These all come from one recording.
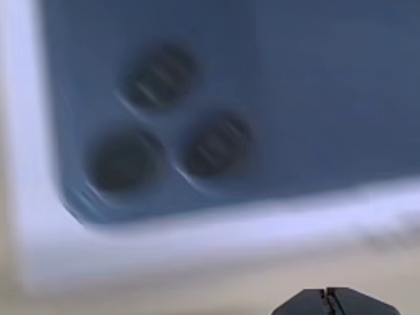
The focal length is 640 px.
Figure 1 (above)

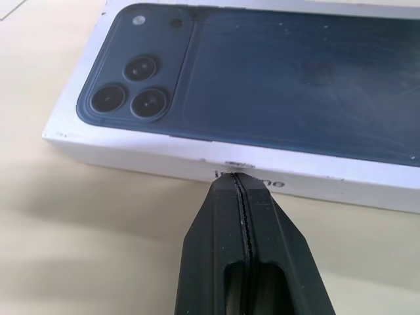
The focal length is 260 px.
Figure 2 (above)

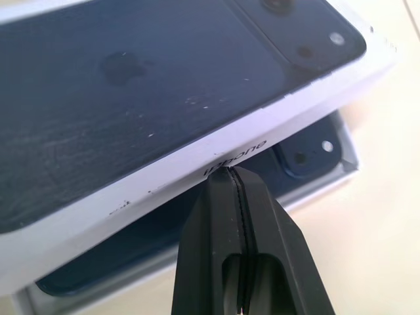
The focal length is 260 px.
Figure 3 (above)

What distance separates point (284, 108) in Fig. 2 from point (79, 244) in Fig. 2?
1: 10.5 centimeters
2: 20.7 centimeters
1
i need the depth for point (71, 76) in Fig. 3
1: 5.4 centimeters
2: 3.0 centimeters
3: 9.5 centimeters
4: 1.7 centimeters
3
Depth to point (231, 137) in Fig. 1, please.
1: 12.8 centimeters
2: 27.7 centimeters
1
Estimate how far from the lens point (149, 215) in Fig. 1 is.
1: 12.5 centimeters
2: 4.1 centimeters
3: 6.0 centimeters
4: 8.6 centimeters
1
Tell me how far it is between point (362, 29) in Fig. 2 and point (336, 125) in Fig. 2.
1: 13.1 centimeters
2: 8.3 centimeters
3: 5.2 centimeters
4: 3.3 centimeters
3
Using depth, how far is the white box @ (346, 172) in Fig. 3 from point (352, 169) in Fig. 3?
0.5 centimeters
